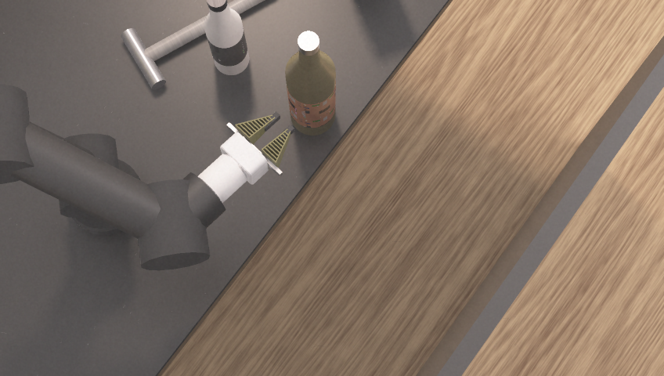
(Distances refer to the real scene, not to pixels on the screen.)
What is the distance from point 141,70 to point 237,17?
0.223 metres

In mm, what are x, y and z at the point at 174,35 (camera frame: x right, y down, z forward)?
(-267, -257, 1700)

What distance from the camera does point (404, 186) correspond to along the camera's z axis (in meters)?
2.418

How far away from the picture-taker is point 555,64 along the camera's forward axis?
2501mm

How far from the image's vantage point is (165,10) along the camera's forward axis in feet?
5.705

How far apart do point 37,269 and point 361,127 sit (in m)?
1.039

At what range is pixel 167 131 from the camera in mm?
1680

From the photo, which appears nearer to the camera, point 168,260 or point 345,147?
point 168,260

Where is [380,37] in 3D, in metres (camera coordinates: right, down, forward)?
(0.083, -0.258, 1.725)

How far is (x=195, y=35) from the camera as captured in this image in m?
1.706

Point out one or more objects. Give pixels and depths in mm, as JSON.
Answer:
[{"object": "hammer", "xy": [170, 44], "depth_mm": 1696}]

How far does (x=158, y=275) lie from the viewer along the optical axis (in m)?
1.615

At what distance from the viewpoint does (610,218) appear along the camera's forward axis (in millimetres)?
2396

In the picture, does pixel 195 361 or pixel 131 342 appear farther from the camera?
pixel 195 361

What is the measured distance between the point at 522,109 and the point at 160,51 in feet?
3.559

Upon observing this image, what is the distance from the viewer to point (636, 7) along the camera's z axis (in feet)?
8.338

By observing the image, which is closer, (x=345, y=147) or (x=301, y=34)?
(x=301, y=34)

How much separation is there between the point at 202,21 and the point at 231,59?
0.362ft
